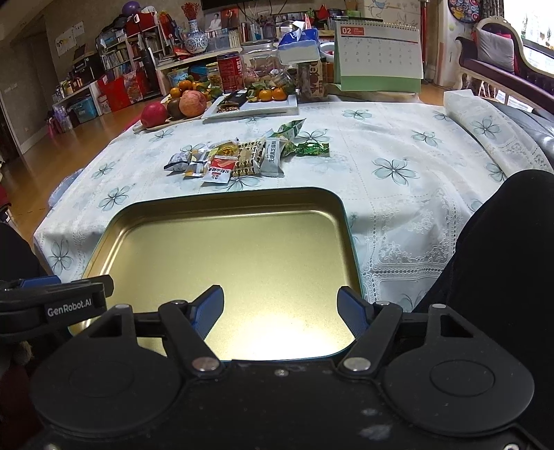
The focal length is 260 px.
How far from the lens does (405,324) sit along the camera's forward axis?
0.256 feet

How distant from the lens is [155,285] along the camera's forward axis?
0.26m

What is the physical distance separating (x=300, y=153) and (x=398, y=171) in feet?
0.56

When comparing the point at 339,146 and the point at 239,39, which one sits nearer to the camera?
the point at 339,146

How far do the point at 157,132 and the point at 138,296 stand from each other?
55.3 centimetres

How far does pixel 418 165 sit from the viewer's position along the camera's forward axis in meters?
0.39

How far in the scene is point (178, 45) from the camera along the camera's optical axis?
217.0 centimetres

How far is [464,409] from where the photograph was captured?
33 millimetres

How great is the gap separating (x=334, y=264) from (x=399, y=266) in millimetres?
79

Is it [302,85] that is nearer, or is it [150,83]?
[302,85]

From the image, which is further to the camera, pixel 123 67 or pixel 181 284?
pixel 123 67

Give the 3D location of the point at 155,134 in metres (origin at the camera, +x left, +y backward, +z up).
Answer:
(0.352, -0.622, 0.259)

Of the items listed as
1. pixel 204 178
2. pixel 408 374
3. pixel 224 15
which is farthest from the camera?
pixel 224 15

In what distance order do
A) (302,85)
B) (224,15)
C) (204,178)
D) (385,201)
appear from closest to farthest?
(385,201) → (204,178) → (302,85) → (224,15)

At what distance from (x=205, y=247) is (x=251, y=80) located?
27.77 inches

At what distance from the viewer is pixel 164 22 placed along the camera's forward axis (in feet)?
6.51

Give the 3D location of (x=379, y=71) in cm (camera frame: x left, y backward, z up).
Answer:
(-26.3, -58.1, 42.7)

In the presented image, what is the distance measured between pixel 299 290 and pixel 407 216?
0.592 ft

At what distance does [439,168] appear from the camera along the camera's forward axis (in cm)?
36.9

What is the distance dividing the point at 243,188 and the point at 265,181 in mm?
37

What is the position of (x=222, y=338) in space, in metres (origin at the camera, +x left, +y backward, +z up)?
(0.055, -0.215, -0.101)

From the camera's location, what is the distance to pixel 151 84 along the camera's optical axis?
7.640 ft

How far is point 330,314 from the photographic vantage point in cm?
22.4
